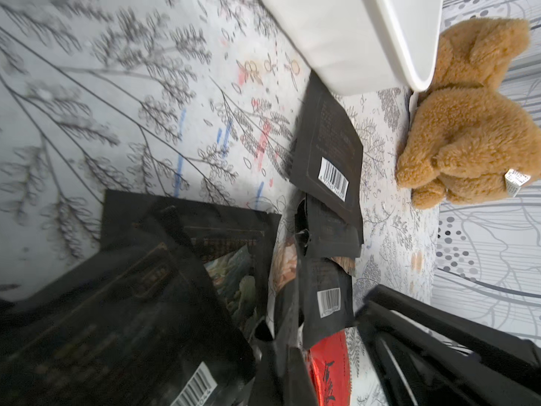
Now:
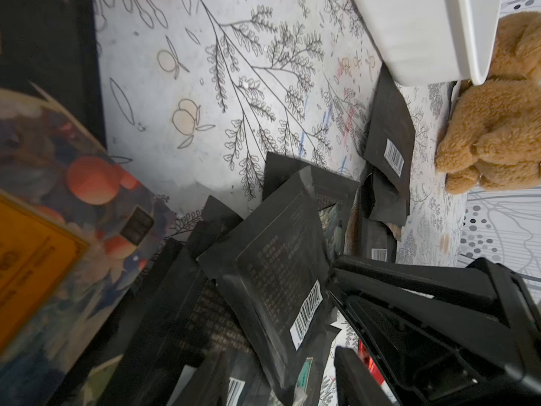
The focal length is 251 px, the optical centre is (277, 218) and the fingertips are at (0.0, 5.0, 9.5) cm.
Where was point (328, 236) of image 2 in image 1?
[227, 294]
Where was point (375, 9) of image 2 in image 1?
[280, 2]
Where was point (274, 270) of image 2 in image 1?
[84, 382]
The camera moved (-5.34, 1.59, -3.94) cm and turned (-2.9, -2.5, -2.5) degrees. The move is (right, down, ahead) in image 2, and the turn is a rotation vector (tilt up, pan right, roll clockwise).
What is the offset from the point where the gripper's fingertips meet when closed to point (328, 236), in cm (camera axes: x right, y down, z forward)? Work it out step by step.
In image 1: (227, 294)
Lens distortion: small
Corrected for the turn = (227, 294) rotated by (2.9, 2.5, 2.5) degrees = (236, 278)
Disparity in x = 236 - 328 = -92 px
Pixels from centre = 236 - 277 = -41 px
Depth = (focal length * move right - pixels from centre * move ahead) / disparity = (251 * (-5.34) - (-41) * (-3.94)) / (-92) = (-1340.34 - 161.54) / (-92) = -1501.88 / (-92) = 16.3 cm
Right of the camera = (x - centre x) * depth / focal length = (328 - 277) * 16.3 / 251 = 3.3 cm
Down from the camera = (y - centre y) * depth / focal length = (236 - 218) * 16.3 / 251 = 1.2 cm
Offset = (right, down, depth) - fingertips = (3.3, 1.2, 16.3) - (0.0, 5.0, 9.5) = (3.3, -3.8, 6.8) cm
Between the fingers? no
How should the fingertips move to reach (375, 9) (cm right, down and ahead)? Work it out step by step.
In image 1: (280, 2)
Lens distortion: small
Corrected for the turn = (280, 2) rotated by (2.9, 2.5, 2.5) degrees = (302, -21)
Disparity in x = 302 - 375 = -73 px
Pixels from centre = 302 - 277 = 25 px
Depth = (focal length * move right - pixels from centre * move ahead) / disparity = (251 * (-5.34) - 25 * (-3.94)) / (-73) = (-1340.34 - (-98.5)) / (-73) = -1241.84 / (-73) = 17.0 cm
Right of the camera ~ 6.7 cm
Down from the camera ~ -13.3 cm
Offset = (right, down, depth) - fingertips = (6.7, -13.3, 17.0) - (0.0, 5.0, 9.5) = (6.7, -18.3, 7.5) cm
Between the fingers? no
